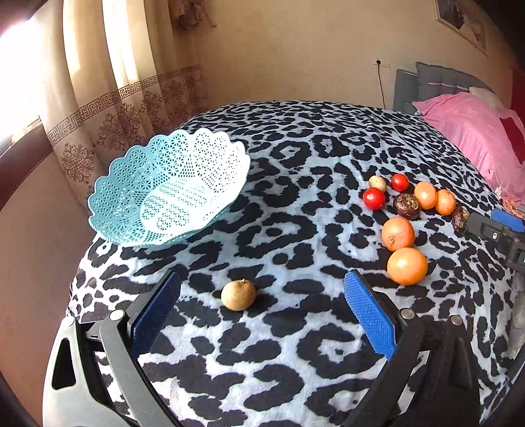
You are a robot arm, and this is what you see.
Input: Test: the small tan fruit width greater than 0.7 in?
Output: yes
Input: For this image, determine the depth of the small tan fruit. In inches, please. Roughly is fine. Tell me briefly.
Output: Somewhere near 6 in.
